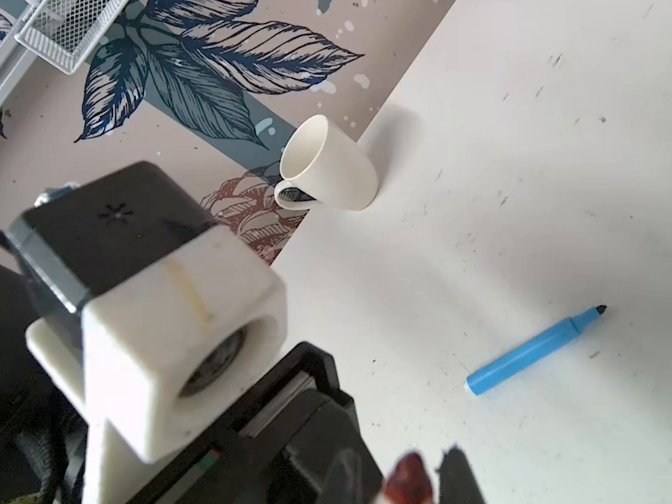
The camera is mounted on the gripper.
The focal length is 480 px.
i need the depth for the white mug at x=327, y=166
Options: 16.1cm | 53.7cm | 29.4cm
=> 53.7cm
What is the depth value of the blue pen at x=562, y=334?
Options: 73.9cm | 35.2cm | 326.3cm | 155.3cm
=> 35.2cm
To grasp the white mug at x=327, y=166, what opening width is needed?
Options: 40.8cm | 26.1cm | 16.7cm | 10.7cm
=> 10.7cm
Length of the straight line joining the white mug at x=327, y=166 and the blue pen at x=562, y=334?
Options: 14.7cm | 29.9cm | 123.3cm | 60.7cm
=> 29.9cm
